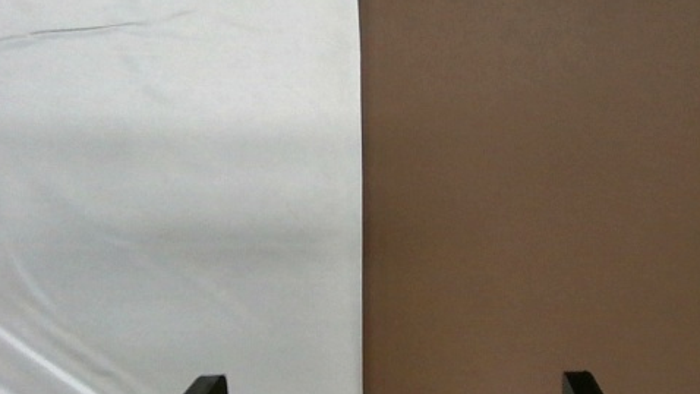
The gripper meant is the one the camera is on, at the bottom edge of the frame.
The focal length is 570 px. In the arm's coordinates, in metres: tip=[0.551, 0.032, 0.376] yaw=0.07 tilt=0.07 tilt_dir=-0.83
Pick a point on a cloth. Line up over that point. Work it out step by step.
Cloth: pixel (155, 173)
Going straight down, the gripper lands at: (403, 172)
Offset right in the picture ~ -0.229 m
Offset up in the picture ~ 0.004 m
Picture right, in the arm's axes = (cos(yaw), sin(yaw)) = (cos(0.07), sin(0.07)) = (0.998, 0.070)
Picture up, in the arm's axes = (-sin(yaw), cos(yaw)) = (-0.070, 0.998)
Move = offset right * picture right + offset up * picture up = -0.229 * (0.998, 0.070) + 0.004 * (-0.070, 0.998) = (-0.229, -0.012) m
New position = tip + move = (0.551, 0.032) + (-0.229, -0.012) = (0.322, 0.020) m
Distance to move = sqrt((-0.229)**2 + (-0.012)**2) = 0.229 m
Already lined up (within 0.02 m)? 0.229 >= 0.02, so no
